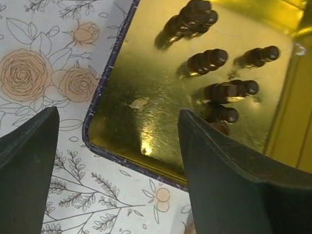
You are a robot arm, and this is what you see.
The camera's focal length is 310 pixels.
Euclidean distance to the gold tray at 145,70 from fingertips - 90mm
